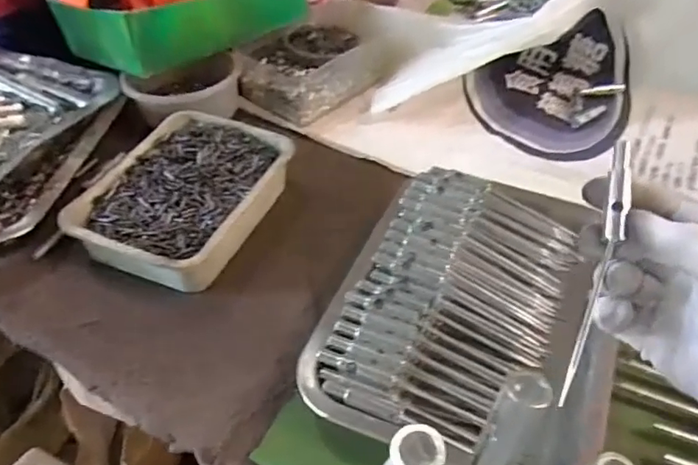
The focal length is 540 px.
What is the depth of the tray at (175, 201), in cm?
46.7
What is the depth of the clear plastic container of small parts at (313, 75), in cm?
60.2
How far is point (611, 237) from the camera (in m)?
0.259
